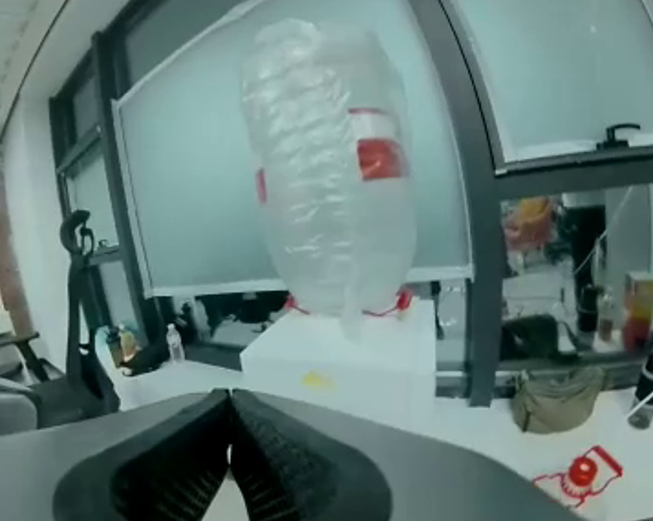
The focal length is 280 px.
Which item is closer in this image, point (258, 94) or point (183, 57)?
point (258, 94)

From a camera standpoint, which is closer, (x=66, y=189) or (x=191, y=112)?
(x=191, y=112)

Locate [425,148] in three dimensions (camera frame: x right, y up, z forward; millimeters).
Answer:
(327, 346, 880)

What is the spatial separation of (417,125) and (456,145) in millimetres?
144

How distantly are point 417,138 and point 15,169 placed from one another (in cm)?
304.4

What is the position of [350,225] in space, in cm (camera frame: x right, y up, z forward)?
(3.2, 4.6, 38.1)

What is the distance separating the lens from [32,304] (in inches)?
67.06

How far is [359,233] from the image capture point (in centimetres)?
38.4

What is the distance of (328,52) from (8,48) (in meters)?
2.740

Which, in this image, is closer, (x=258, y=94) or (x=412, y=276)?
(x=258, y=94)

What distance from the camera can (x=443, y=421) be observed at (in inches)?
33.26

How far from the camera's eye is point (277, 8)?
2.882ft

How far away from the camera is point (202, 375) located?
1.191m

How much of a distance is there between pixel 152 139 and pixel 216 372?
128.4 centimetres

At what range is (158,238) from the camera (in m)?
1.329

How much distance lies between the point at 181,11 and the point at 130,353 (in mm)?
1977

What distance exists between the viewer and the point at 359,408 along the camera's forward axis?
1.231ft

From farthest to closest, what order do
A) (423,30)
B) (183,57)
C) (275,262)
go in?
(183,57), (423,30), (275,262)

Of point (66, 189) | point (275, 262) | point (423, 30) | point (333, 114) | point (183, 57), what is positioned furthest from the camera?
point (66, 189)

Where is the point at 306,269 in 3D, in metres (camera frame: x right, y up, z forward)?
(-0.030, -0.014, 0.423)

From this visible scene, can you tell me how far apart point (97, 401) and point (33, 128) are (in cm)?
232.3

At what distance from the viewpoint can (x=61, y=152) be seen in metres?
1.505

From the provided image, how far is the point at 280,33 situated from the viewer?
32.1cm
